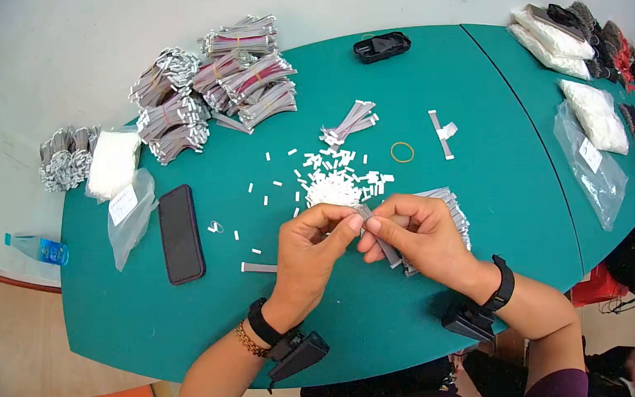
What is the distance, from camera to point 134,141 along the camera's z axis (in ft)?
1.322

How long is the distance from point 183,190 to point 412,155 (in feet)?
1.223

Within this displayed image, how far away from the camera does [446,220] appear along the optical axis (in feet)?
0.695

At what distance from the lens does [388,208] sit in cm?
23.5

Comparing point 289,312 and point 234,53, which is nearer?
point 289,312

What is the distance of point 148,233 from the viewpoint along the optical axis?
37.9cm

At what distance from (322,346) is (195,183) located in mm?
330

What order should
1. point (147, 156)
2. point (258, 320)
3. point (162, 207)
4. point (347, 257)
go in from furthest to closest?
point (147, 156) > point (162, 207) > point (347, 257) > point (258, 320)

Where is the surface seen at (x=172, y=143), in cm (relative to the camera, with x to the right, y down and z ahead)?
(-26.4, -10.0, 39.8)

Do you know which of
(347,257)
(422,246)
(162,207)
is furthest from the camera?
(162,207)

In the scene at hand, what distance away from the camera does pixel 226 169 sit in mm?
398

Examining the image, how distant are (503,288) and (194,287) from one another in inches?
16.11

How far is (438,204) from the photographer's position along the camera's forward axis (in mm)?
216

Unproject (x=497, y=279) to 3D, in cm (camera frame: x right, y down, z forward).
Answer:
(18.5, 8.3, 20.1)

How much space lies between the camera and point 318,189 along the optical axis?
1.153 ft

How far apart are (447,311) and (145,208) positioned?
43.7 centimetres

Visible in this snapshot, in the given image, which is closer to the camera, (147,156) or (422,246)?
(422,246)

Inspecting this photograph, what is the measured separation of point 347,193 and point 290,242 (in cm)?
13.0

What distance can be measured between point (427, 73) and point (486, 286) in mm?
367

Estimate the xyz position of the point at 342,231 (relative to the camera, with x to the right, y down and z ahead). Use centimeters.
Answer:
(2.3, 3.1, 23.2)

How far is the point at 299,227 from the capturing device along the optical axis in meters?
0.248

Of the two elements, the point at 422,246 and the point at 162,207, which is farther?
the point at 162,207

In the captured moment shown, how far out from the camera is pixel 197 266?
342mm
